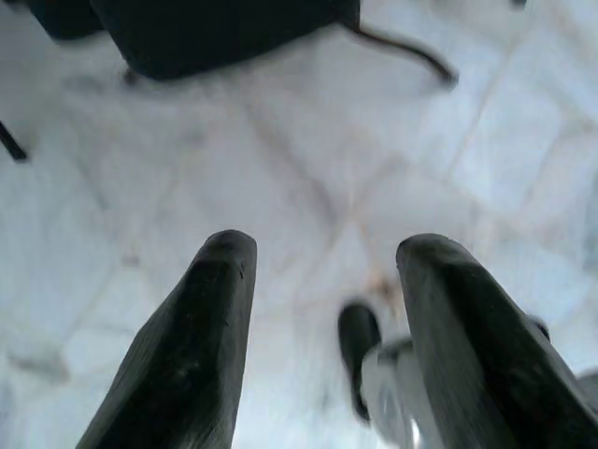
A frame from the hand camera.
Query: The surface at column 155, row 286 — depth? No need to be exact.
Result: That's 68 cm.
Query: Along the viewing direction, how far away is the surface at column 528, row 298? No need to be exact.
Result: That's 65 cm.
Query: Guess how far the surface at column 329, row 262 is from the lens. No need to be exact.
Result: About 67 cm from the camera.
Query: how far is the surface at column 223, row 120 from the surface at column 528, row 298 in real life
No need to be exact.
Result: Roughly 64 cm in a straight line.
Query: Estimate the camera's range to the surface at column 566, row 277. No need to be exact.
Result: Roughly 65 cm.
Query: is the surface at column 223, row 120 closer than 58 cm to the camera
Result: No.
